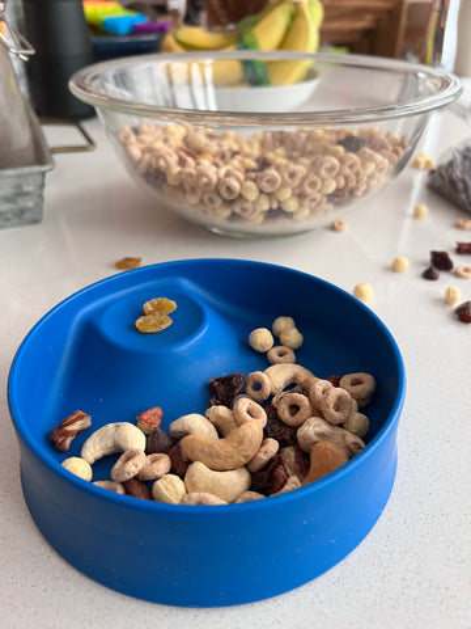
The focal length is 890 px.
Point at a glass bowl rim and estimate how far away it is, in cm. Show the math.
Position in the image: (245, 117)
Edges: (68, 85), (461, 89)
Apparent size = sqrt((461 - 68)**2 + (89 - 85)**2) = 393 px
True size ~ 24.0 cm
Distance from the camera = focal length * true size / apparent size = 890 * 24.0 / 393 = 54.4 cm
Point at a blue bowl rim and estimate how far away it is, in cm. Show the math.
Position in the image: (204, 510)
Edges: (12, 408), (404, 396)
Apparent size = sqrt((404 - 12)**2 + (408 - 396)**2) = 392 px
True size ~ 16.0 cm
Distance from the camera = focal length * true size / apparent size = 890 * 16.0 / 392 = 36.3 cm
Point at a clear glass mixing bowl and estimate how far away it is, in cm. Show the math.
Position in the image: (262, 130)
Edges: (105, 126), (423, 130)
Apparent size = sqrt((423 - 105)**2 + (130 - 126)**2) = 318 px
True size ~ 20.8 cm
Distance from the camera = focal length * true size / apparent size = 890 * 20.8 / 318 = 58.2 cm
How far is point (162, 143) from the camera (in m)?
0.589
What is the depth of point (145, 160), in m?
0.589
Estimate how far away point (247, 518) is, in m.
0.358
